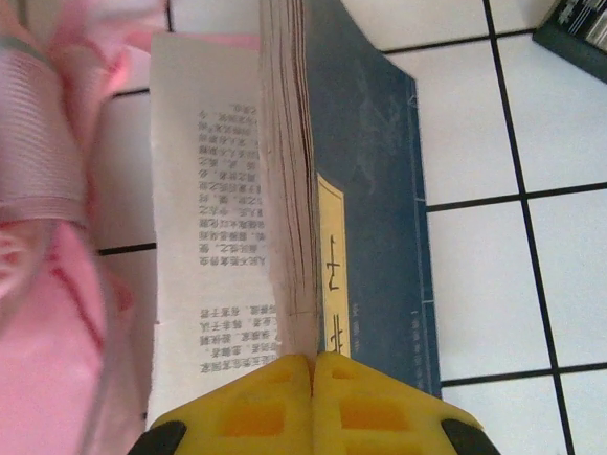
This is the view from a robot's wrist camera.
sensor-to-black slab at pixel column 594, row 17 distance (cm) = 23
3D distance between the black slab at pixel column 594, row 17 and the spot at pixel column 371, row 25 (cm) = 13
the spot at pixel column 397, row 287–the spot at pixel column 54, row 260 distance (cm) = 18
